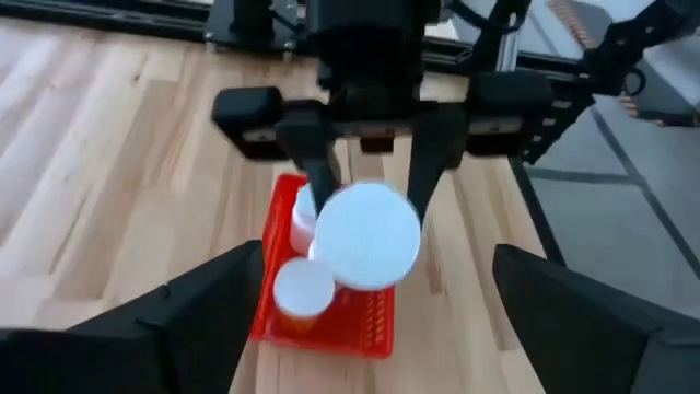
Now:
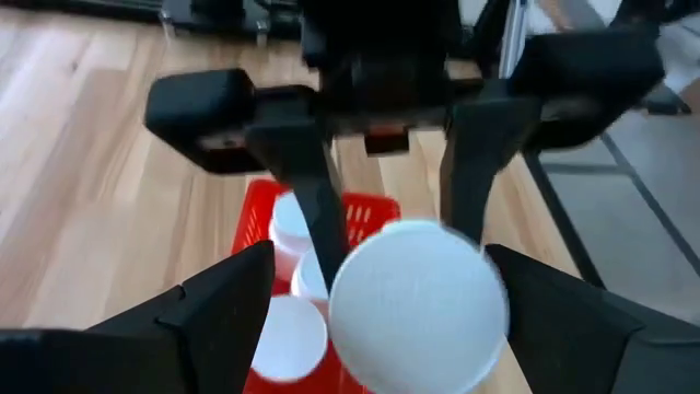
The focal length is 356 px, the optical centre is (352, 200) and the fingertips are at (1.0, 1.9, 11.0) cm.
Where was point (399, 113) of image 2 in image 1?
[381, 122]
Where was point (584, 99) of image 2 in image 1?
[517, 118]
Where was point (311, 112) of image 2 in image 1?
[320, 118]
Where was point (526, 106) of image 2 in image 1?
[462, 122]
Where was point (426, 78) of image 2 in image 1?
[397, 99]
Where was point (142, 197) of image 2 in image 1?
[192, 184]
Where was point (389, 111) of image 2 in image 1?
[373, 121]
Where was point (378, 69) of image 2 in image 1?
[364, 92]
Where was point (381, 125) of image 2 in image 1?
[369, 131]
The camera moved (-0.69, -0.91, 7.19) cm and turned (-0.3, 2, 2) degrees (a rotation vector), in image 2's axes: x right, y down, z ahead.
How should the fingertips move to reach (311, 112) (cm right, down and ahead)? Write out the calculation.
In image 1: (320, 118)
Lens distortion: small
With the camera's turn undone = (320, 118) rotated by (0.3, -2, -2) degrees = (304, 117)
Disparity in x = 304 − 311 = -7 px, too small to triangulate
Depth ≈ 13.8 cm
Right of the camera = (x − centre x) × depth / focal length = (311 − 352) × 13.8 / 356 = -1.6 cm
Down from the camera = (y − centre y) × depth / focal length = (112 − 200) × 13.8 / 356 = -3.4 cm
Offset = (right, down, depth) − fingertips = (-1.6, -3.4, 13.8) − (1.0, 1.9, 11.0) = (-2.6, -5.3, 2.8) cm
Is that point where the fingertips would close? no
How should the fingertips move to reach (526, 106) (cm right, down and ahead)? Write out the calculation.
In image 1: (462, 122)
Lens distortion: small
With the camera's turn undone = (462, 122) rotated by (0.3, -2, -2) degrees = (446, 117)
Disparity in x = 446 − 526 = -80 px
Pixels from centre = 446 − 352 = 94 px
Depth = (focal length × move right − pixels from centre × move ahead) / disparity = (356 × (-0.69) − 94 × 7.19) / (-80) = (-245.64 − 675.86) / (-80) = -921.5 / (-80) = 11.5 cm
Right of the camera = (x − centre x) × depth / focal length = (526 − 352) × 11.5 / 356 = 5.6 cm
Down from the camera = (y − centre y) × depth / focal length = (106 − 200) × 11.5 / 356 = -3.0 cm
Offset = (right, down, depth) − fingertips = (5.6, -3.0, 11.5) − (1.0, 1.9, 11.0) = (4.6, -4.9, 0.5) cm
Is that point where the fingertips would close? no
